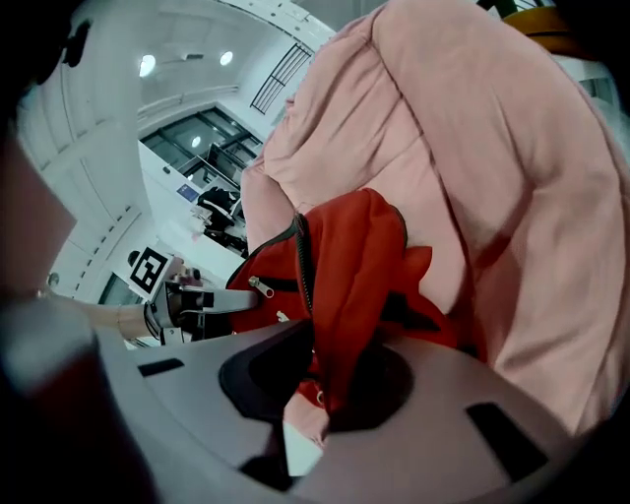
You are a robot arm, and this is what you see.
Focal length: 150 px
Question: In this picture, how far from the camera is the spot at [304, 210]?
Answer: About 0.385 metres.

Question: What's the distance to the spot at [203, 328] from the camera position?
Answer: About 0.155 metres.

Question: What depth does the camera see the spot at [356, 157] at?
Answer: About 0.219 metres.

Question: As seen in the photo, which lies farther from the camera: the spot at [435, 153] or the spot at [238, 220]?
Answer: The spot at [238, 220].

Question: Measure the straight-line distance from the spot at [238, 220] to the spot at [356, 157].
Answer: About 3.020 metres.

Question: Need depth of the spot at [221, 146] from the camera.
Answer: About 3.142 metres.

